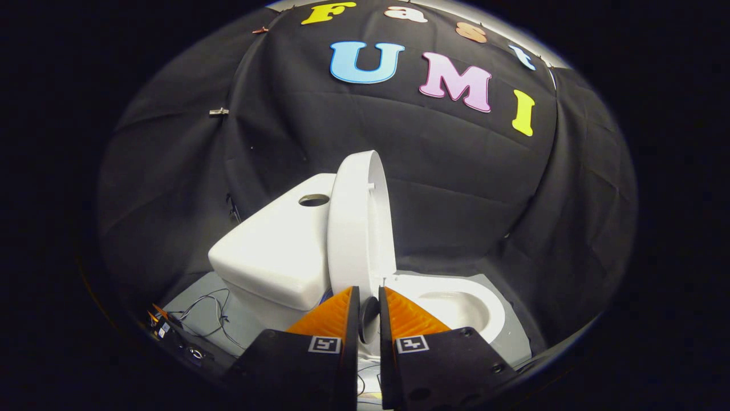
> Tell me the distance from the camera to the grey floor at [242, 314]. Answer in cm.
Estimated at 53.4 cm.
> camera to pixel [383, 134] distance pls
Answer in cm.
Around 72.4 cm.
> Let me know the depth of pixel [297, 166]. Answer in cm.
About 82.2 cm.
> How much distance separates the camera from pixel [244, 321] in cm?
That's 50.8 cm.
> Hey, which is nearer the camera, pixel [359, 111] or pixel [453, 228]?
Pixel [359, 111].
